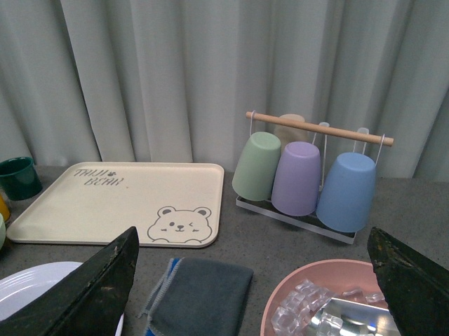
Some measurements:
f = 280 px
The along-axis distance from the fingertips to the cup rack at (x=309, y=222) works out to 31.1 cm.
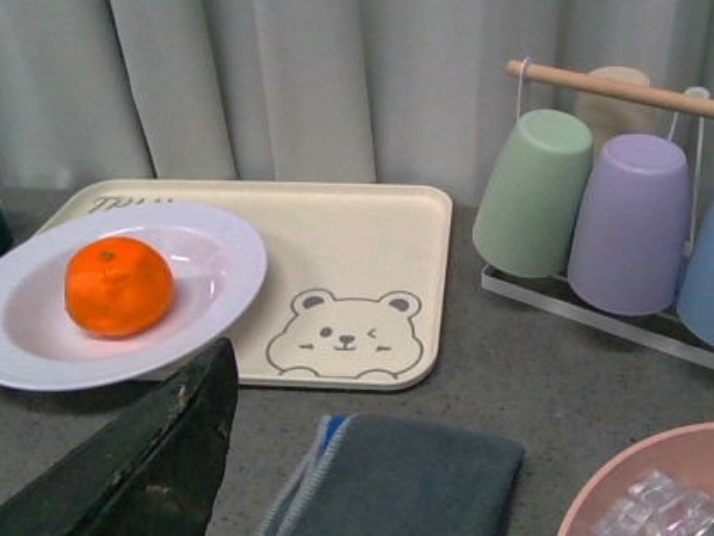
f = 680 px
The along-axis distance from the fingertips to the cup rack at (x=658, y=332) works out to 31.2 cm.
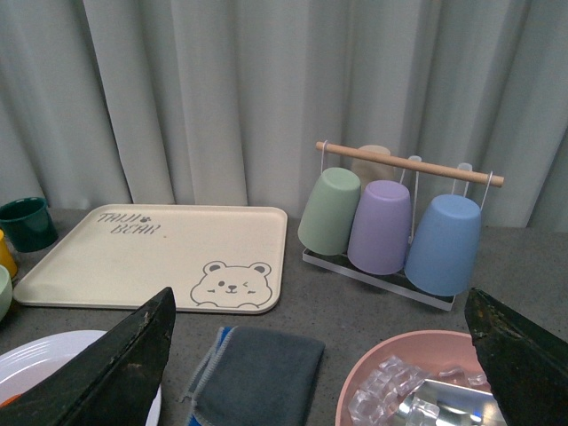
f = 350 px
The along-axis distance from the fingertips to the cup rack at (x=395, y=283) works out to 31.0 cm.
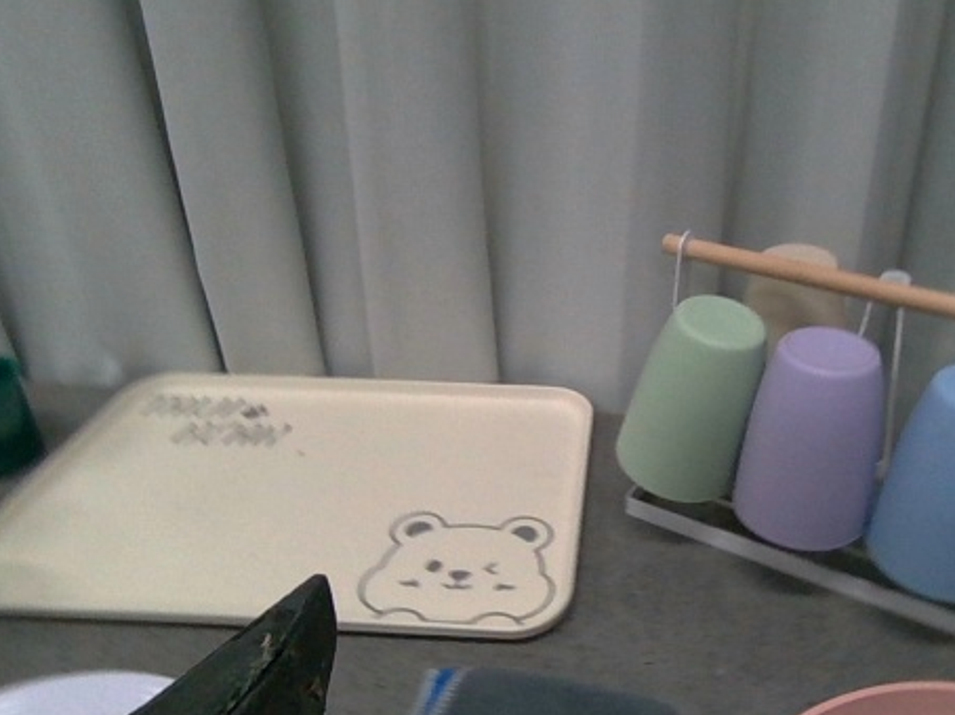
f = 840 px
The along-axis distance from the fingertips to the cup rack at (x=848, y=573) works out to 30.8 cm.
